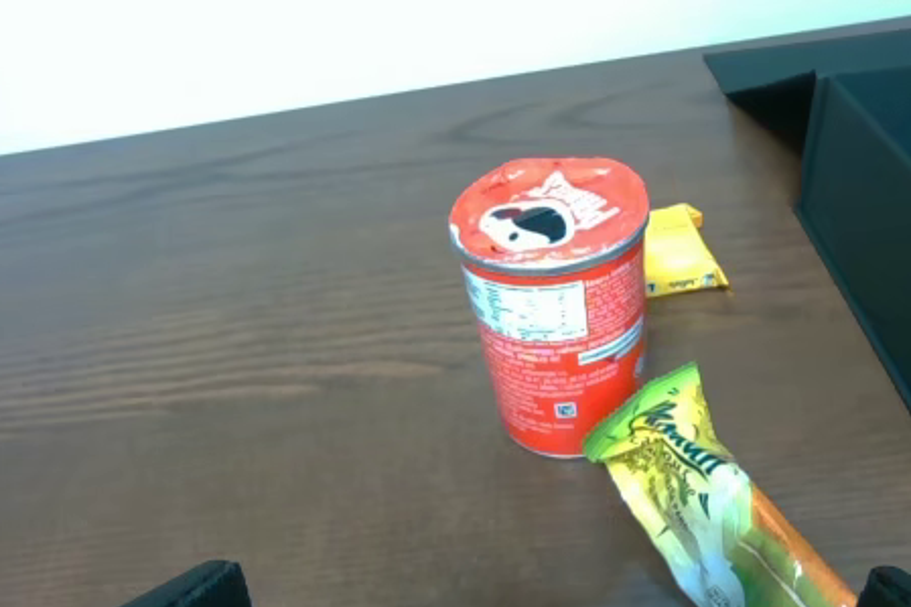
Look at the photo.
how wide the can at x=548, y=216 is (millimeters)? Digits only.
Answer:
61
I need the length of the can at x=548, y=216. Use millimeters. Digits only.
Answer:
118
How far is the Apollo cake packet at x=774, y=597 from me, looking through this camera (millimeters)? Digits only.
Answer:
196
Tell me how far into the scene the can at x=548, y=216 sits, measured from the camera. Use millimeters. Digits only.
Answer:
224
